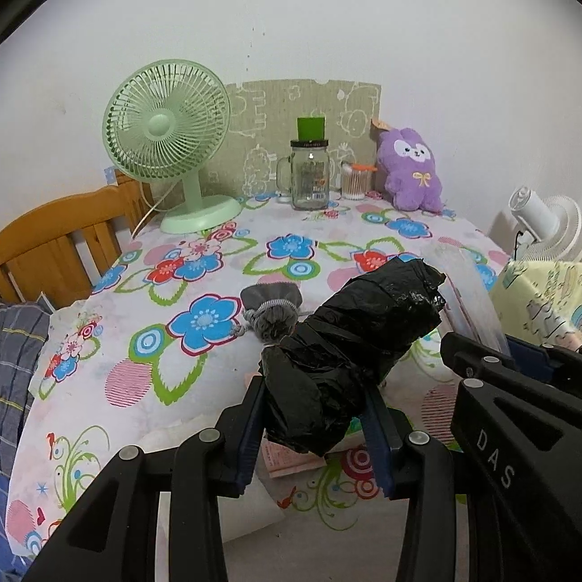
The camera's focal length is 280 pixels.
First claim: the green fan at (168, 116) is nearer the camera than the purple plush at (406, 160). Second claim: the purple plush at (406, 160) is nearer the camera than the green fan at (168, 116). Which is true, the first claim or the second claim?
the first claim

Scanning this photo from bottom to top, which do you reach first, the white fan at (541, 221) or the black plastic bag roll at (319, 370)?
the black plastic bag roll

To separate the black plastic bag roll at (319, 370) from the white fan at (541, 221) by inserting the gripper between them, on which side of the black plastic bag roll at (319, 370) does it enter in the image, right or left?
right

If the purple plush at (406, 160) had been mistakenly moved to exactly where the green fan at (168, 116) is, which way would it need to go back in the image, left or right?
right

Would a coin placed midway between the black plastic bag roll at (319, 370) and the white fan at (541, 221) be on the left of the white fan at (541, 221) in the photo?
yes

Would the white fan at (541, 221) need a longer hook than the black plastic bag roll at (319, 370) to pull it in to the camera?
yes

